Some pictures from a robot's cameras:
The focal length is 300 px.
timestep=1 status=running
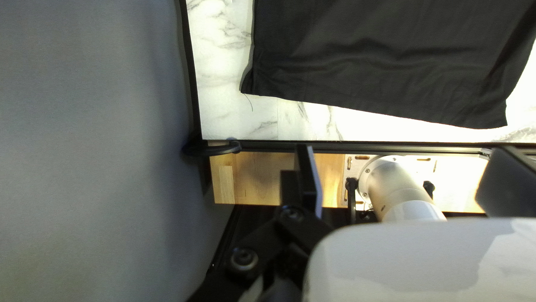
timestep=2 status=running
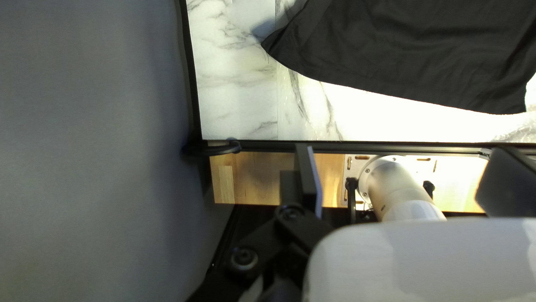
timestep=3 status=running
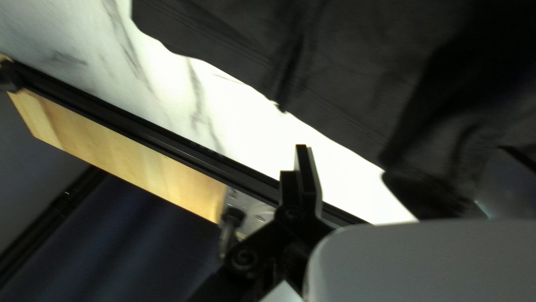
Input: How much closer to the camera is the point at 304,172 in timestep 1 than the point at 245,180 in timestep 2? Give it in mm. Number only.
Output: 553
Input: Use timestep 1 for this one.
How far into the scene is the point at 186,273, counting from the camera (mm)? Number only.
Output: 645
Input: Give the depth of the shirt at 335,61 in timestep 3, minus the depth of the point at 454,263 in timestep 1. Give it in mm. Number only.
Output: 96
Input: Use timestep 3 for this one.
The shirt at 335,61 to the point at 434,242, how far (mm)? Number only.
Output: 117
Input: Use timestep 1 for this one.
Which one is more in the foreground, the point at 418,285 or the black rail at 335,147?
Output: point at 418,285
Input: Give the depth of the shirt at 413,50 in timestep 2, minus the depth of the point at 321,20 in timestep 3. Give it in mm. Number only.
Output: 371
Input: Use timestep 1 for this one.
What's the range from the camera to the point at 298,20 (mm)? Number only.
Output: 523
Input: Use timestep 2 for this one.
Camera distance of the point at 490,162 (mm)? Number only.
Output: 141
